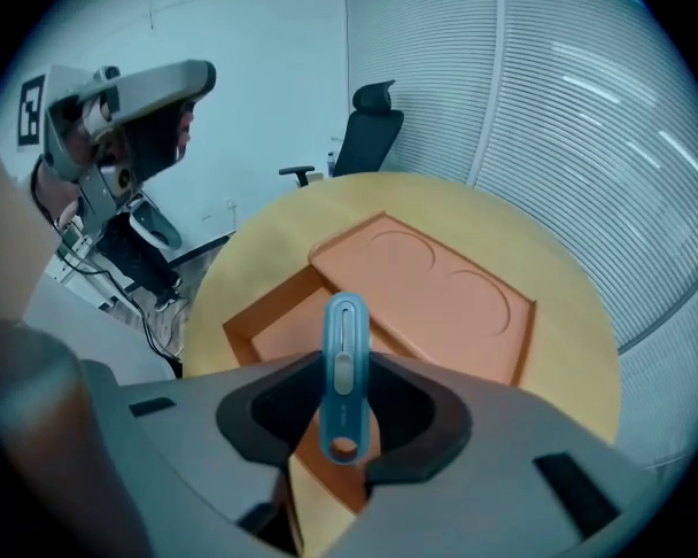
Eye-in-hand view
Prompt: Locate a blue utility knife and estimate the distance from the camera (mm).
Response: (343, 372), 101 mm

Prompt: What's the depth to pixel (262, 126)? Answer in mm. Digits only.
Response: 1054

